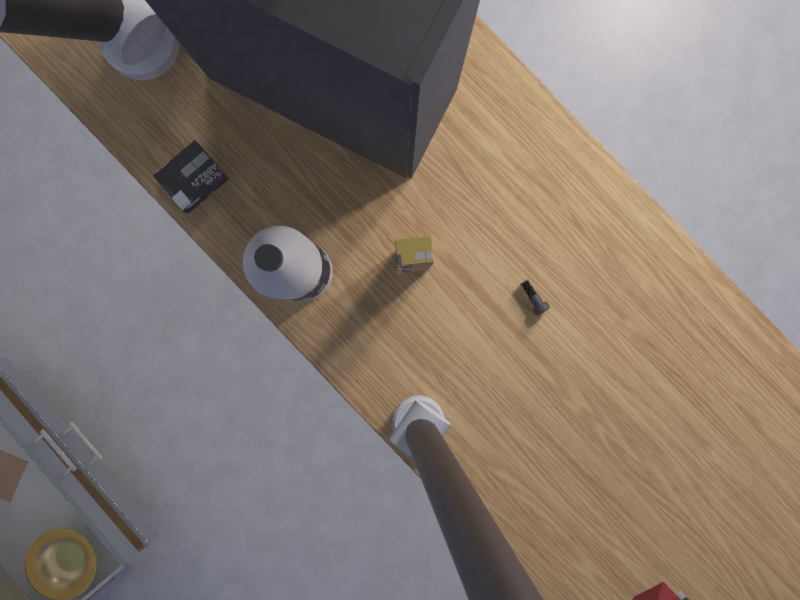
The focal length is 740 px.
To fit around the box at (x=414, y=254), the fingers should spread 0.046 metres.
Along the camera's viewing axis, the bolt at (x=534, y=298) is 1.111 metres out.
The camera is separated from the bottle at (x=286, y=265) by 0.849 metres.
